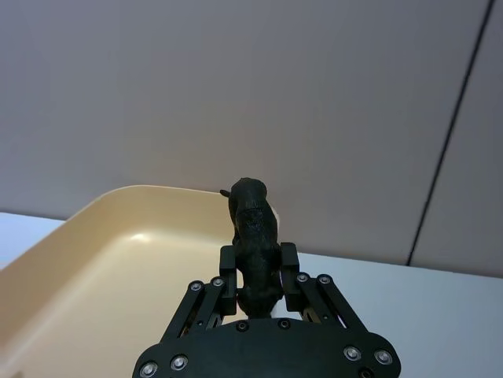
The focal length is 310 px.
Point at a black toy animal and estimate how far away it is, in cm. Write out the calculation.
Location: (255, 244)
Endpoints: (235, 250), (278, 244)
Size in the image = sqrt((278 - 235)^2 + (250 - 244)^2) = 43 px
Actual size: about 2.3 cm
Depth = focal length * actual size / size in the image = 310 * 2.3 / 43 = 16.6 cm
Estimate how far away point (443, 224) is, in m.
0.364
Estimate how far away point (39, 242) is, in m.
0.327
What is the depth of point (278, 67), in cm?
30.8
